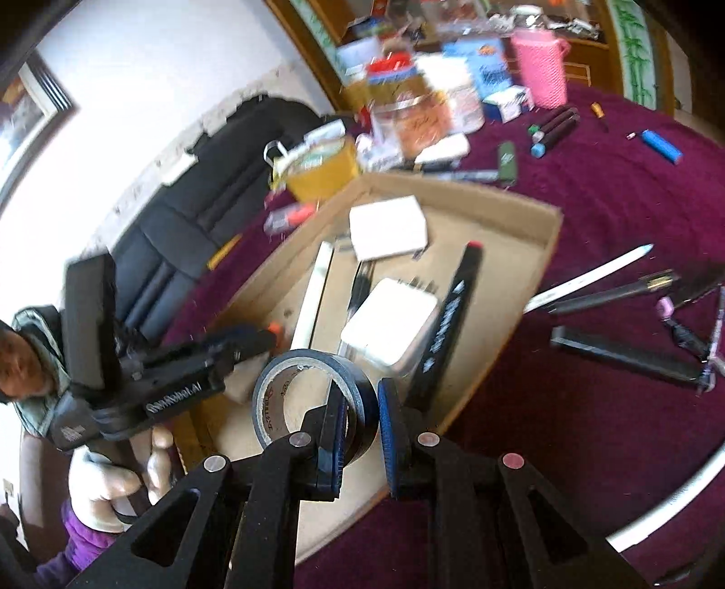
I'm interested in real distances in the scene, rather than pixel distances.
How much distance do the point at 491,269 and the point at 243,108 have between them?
1468mm

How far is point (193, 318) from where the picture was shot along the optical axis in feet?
1.100

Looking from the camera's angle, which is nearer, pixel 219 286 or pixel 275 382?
pixel 275 382

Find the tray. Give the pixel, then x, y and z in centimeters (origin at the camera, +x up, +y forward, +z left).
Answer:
(483, 302), at (0.6, 17.1, -8.3)

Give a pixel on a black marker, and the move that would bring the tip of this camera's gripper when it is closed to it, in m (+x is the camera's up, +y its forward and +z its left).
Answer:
[453, 317], offset (0.033, 0.032, -0.056)

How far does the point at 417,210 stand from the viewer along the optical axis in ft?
0.684

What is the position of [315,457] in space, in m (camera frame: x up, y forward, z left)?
(-0.044, 0.076, 0.013)

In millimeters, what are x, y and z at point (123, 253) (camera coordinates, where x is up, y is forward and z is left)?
(237, 817, 960)

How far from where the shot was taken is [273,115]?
3.494ft

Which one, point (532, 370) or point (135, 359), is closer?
point (532, 370)

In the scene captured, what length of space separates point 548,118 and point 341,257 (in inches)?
13.82

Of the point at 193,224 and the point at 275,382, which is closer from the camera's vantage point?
the point at 275,382

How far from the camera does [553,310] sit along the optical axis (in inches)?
5.84

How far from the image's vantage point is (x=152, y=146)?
86.8 cm

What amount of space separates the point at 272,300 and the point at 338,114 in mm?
1390

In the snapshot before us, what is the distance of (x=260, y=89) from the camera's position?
1.133 metres

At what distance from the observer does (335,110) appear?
136.5 cm

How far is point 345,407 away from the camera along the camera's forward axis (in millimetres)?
104

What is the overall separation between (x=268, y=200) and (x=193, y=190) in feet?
1.097
